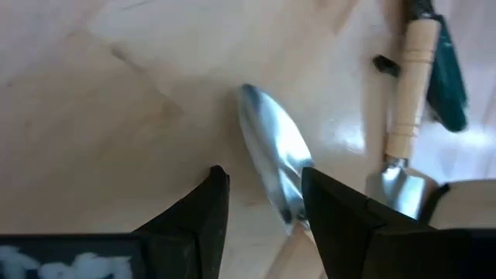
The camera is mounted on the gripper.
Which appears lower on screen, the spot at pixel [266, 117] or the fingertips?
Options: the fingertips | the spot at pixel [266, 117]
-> the fingertips
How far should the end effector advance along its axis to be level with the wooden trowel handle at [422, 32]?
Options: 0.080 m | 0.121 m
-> 0.080 m
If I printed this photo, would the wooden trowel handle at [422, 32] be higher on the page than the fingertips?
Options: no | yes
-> yes
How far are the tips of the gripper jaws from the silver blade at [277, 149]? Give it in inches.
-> 0.5 in
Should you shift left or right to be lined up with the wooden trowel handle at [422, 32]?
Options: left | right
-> right
